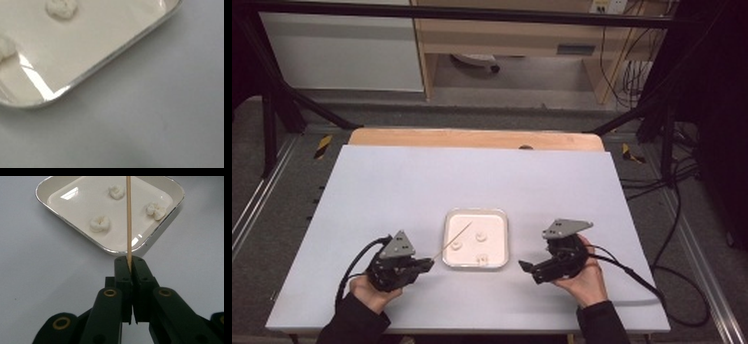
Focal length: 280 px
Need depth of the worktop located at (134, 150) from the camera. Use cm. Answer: ~15.4 cm.
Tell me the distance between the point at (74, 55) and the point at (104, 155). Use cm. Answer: ~6.8 cm.
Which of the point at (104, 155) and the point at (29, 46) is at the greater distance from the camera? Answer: The point at (29, 46).
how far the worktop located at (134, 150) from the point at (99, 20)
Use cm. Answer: ~9.5 cm.
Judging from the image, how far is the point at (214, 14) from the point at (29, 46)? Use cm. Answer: ~13.2 cm.
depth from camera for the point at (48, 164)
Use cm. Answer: ~14.7 cm.
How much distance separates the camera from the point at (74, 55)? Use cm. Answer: ~18.3 cm.
